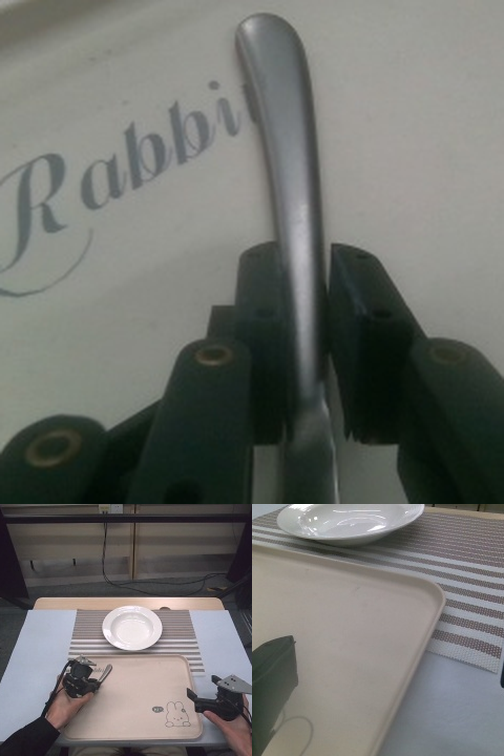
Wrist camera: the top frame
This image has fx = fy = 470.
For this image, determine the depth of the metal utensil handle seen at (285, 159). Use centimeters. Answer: About 10.4 cm.
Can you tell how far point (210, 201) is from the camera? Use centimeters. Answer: About 12.1 cm.
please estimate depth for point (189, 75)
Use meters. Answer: About 0.130 m.
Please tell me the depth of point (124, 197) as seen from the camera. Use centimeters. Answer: About 11.9 cm.
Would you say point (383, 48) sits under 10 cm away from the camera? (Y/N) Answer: N.
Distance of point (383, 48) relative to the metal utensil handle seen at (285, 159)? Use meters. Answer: About 0.062 m.
